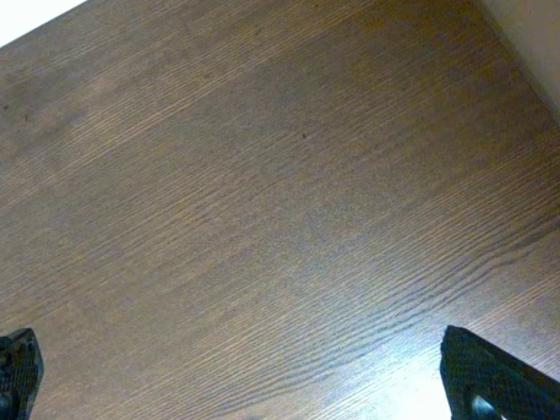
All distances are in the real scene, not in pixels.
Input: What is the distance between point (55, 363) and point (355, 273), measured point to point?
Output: 27.6 cm
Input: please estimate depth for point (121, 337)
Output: 33.7 cm
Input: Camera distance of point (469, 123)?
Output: 38.8 cm
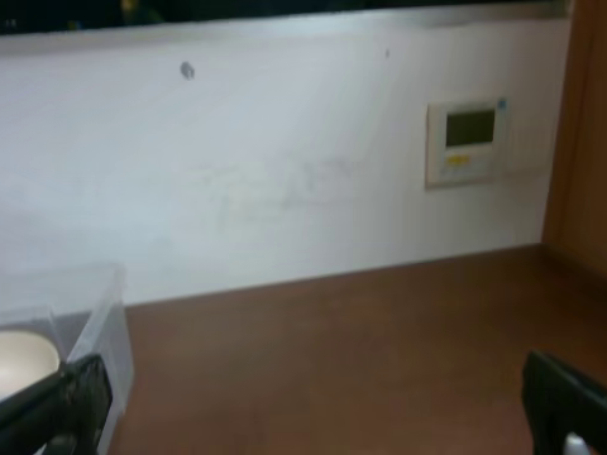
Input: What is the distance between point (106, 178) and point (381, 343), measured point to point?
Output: 43.2 cm
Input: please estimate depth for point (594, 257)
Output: 63.8 cm
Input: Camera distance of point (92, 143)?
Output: 55.3 cm
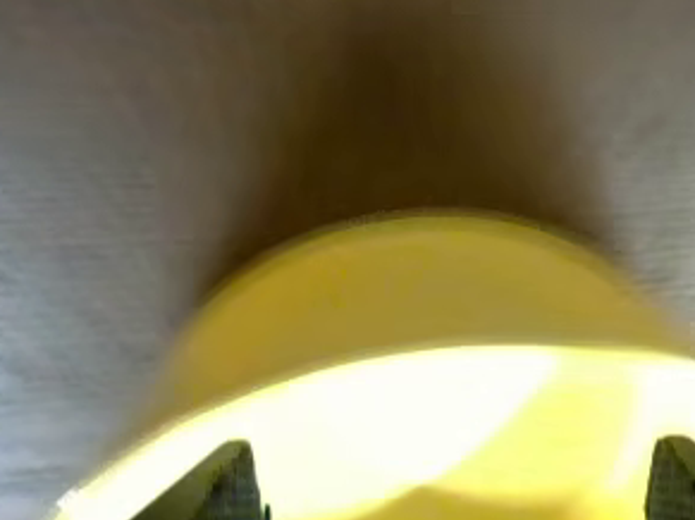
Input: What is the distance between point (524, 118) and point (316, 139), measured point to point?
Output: 3.3 cm
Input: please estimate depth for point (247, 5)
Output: 10.9 cm
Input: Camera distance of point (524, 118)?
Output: 11.9 cm
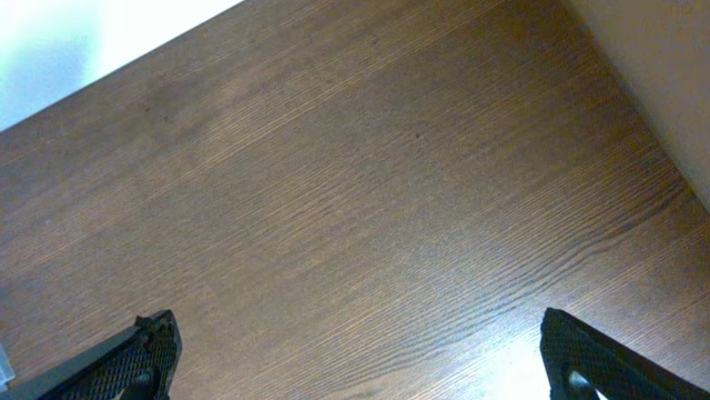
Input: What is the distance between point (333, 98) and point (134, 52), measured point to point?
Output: 21.9 cm
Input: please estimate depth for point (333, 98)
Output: 37.7 cm
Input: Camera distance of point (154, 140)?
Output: 37.8 cm
